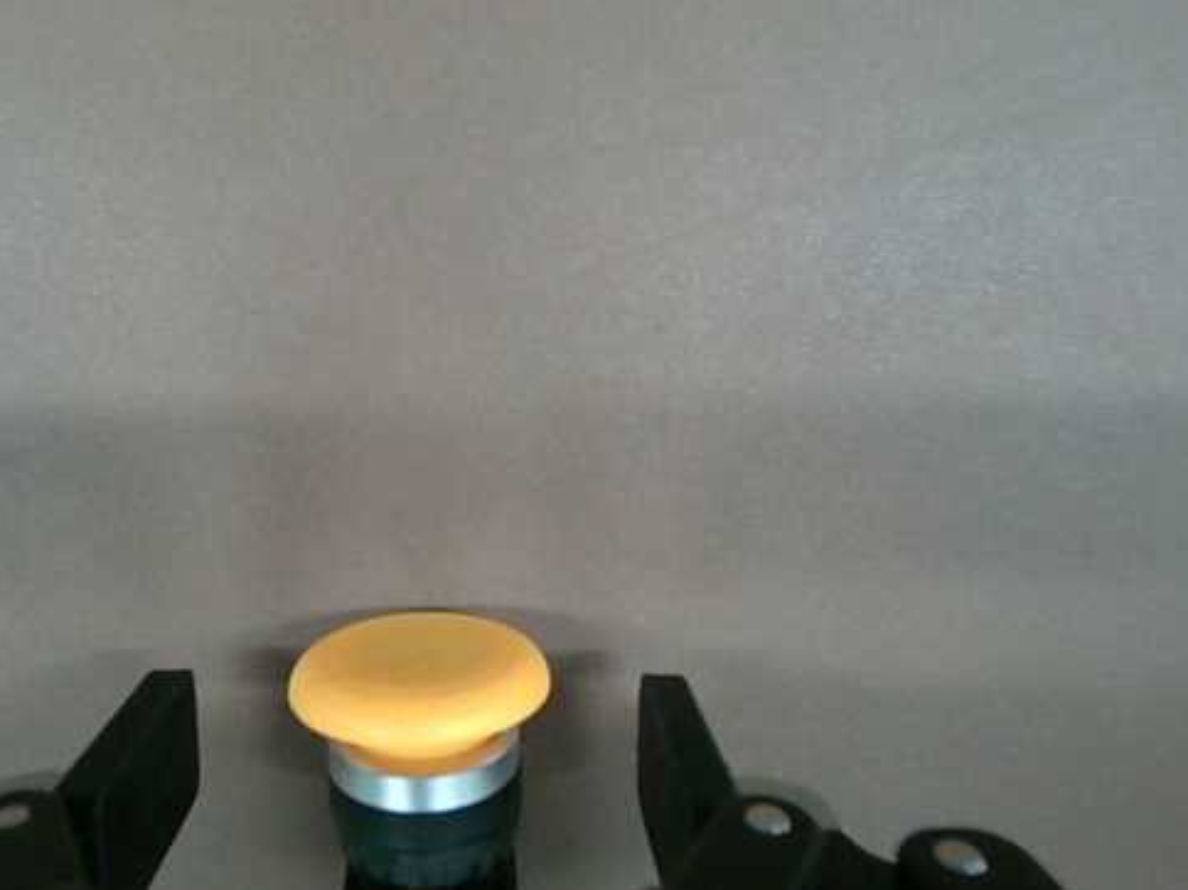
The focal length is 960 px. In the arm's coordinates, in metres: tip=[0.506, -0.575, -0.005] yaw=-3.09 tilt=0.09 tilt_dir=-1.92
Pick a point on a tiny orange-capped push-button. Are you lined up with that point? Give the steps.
Tiny orange-capped push-button: pixel (414, 692)
Spot straight below the gripper: (415, 744)
Offset right in the picture ~ 0.002 m
Offset up in the picture ~ 0.019 m
Picture right, in the arm's axes = (cos(yaw), sin(yaw)) = (cos(-3.09), sin(-3.09)) = (-0.999, -0.052)
Picture up, in the arm's axes = (-sin(yaw), cos(yaw)) = (0.052, -0.999)
Move = offset right * picture right + offset up * picture up = 0.002 * (-0.999, -0.052) + 0.019 * (0.052, -0.999) = (-0.001, -0.019) m
Target = tip + move = (0.506, -0.575) + (-0.001, -0.019) = (0.505, -0.594) m
Distance to move = sqrt((-0.001)**2 + (-0.019)**2) = 0.019 m
Lined up (within 0.02 m)? 0.019 < 0.02, so yes
